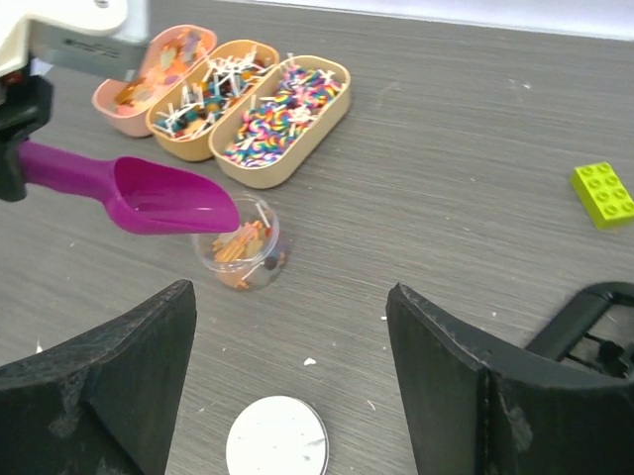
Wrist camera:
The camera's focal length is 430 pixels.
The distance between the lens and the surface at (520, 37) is 574 mm.
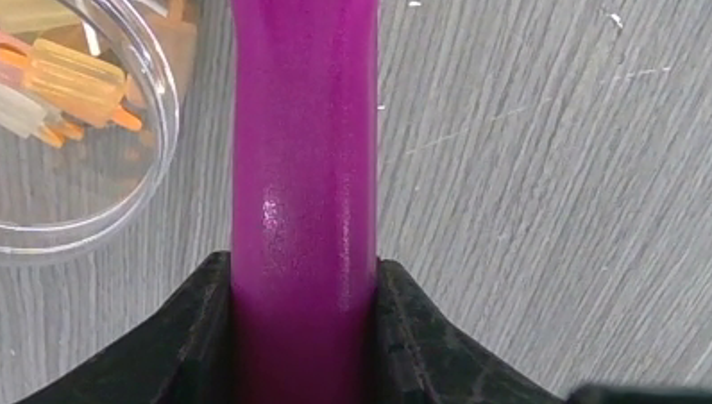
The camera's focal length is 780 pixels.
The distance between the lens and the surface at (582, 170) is 249 mm.
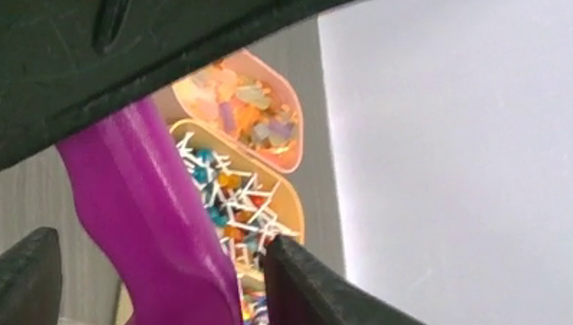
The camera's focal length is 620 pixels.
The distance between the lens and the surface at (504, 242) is 674 mm.
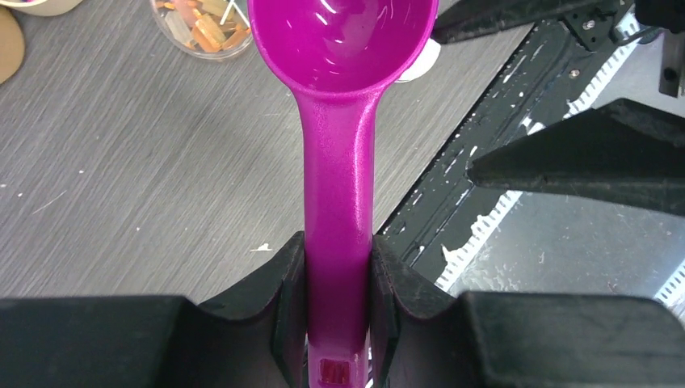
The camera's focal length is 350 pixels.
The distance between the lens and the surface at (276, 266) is 101 mm.
